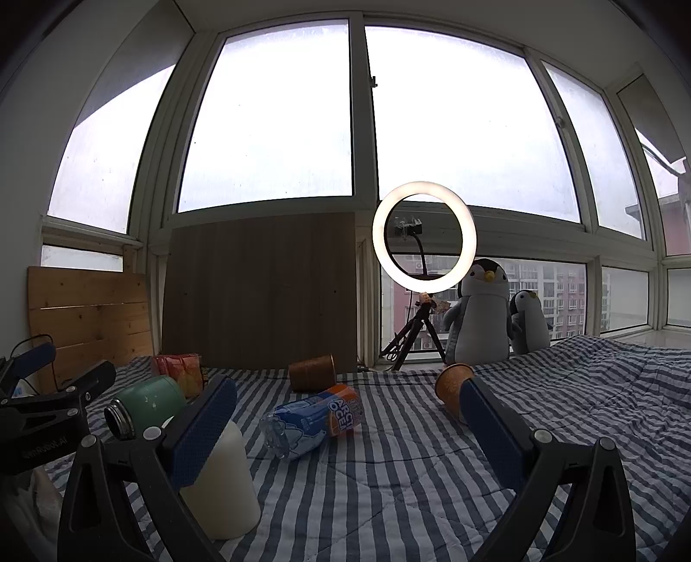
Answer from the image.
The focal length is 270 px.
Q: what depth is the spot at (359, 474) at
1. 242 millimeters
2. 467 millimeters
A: 1
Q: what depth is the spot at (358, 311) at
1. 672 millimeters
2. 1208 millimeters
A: 1
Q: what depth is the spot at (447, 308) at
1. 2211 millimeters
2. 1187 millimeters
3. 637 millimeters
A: 3
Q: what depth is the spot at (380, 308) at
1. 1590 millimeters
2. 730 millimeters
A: 2
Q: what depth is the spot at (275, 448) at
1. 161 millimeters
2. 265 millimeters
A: 2
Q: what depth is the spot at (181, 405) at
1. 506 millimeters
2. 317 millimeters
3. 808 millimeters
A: 2
